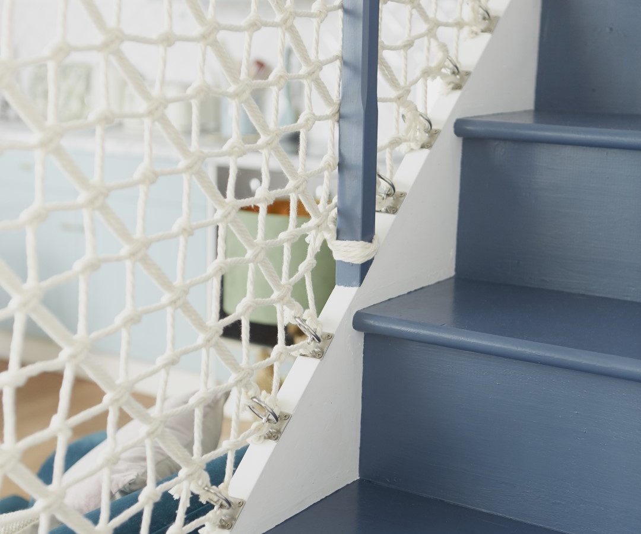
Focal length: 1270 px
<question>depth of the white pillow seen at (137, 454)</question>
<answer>275.4cm.</answer>
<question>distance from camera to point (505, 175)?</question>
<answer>256.9cm.</answer>
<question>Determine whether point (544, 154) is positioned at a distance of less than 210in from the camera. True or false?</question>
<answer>True.</answer>
